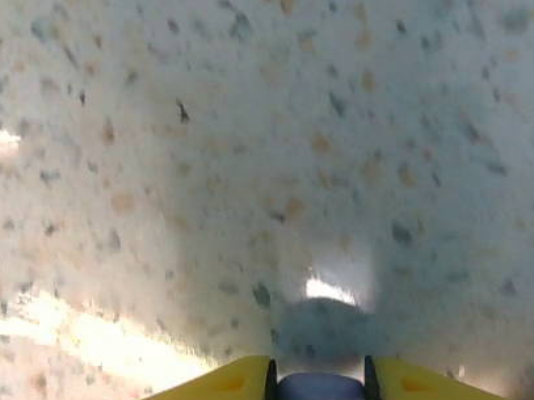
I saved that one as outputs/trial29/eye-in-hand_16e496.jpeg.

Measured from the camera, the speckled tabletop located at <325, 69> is 7.1 centimeters away.
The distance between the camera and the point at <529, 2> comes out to 6.3 centimeters.
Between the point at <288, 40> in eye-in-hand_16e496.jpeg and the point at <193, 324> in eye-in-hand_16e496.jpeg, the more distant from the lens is the point at <193, 324> in eye-in-hand_16e496.jpeg.
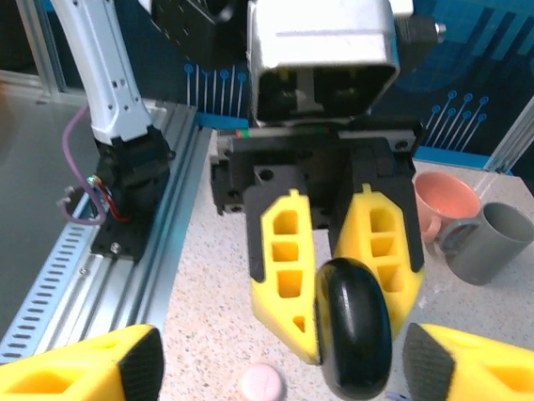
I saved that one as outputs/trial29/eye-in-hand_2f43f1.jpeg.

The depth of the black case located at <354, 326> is 11.5 centimeters.
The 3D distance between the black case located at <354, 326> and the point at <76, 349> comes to 7.8 centimeters.
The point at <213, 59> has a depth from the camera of 24.3 centimeters.
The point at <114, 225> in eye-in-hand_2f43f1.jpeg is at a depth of 54.3 centimeters.
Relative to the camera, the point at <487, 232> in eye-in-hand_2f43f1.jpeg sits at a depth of 51.3 centimeters.
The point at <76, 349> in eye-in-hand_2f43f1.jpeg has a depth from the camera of 7.7 centimeters.
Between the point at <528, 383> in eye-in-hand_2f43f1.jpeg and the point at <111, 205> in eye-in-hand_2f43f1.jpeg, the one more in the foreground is the point at <528, 383> in eye-in-hand_2f43f1.jpeg.
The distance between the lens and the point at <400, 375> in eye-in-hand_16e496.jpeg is 7.9 centimeters.
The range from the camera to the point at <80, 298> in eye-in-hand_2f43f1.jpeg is 47.0 centimeters.
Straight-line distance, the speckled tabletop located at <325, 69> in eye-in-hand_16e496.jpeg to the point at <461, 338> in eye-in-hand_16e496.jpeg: 5.3 centimeters.
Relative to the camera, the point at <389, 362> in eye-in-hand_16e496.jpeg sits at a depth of 8.5 centimeters.
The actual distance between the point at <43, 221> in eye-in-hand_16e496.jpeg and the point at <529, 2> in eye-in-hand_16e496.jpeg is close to 8.1 centimeters.
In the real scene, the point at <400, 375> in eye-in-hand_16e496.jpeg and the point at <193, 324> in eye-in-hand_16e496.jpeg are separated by 3.8 centimeters, point to point.
